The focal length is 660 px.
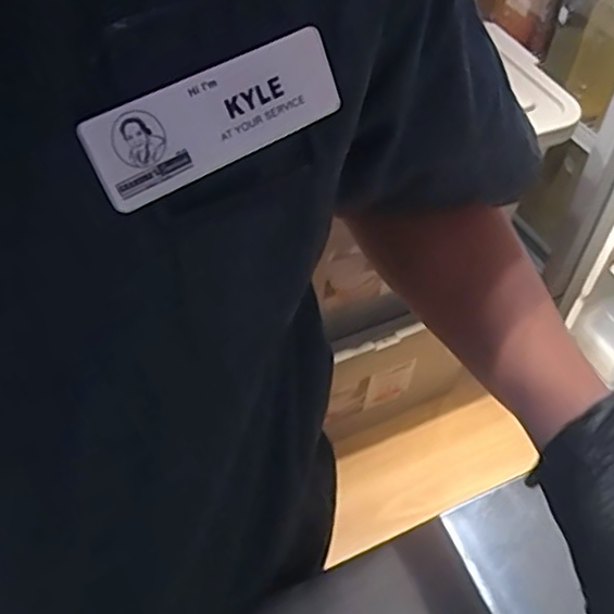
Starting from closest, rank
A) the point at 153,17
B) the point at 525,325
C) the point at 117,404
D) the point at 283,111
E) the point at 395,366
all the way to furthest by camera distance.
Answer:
1. the point at 153,17
2. the point at 283,111
3. the point at 117,404
4. the point at 525,325
5. the point at 395,366

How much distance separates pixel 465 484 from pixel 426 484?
80 millimetres

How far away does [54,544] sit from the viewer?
25.4cm

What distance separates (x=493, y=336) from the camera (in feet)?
1.225

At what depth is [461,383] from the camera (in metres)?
1.515

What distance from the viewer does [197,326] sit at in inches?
8.95

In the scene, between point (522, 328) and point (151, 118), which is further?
point (522, 328)

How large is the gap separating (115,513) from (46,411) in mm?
67

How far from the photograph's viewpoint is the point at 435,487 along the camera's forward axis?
4.490ft

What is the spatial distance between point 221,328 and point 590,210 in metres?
1.096

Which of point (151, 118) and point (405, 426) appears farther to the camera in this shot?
point (405, 426)

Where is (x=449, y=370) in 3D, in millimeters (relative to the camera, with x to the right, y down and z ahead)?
(326, 144, 1509)

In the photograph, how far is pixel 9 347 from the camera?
19.7cm

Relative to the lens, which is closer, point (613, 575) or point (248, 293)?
point (248, 293)

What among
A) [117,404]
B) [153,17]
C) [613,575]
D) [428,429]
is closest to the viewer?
[153,17]

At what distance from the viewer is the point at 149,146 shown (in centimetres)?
17.7

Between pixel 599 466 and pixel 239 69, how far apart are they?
0.850 ft

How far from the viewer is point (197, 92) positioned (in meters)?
0.181

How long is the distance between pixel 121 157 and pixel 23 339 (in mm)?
66

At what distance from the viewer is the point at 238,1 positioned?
0.183 metres

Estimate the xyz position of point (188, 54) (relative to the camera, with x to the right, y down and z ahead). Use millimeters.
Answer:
(-32, -69, 180)

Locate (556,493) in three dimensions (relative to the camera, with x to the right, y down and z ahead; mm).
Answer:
(131, 98, 345)

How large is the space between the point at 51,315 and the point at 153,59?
0.081 meters
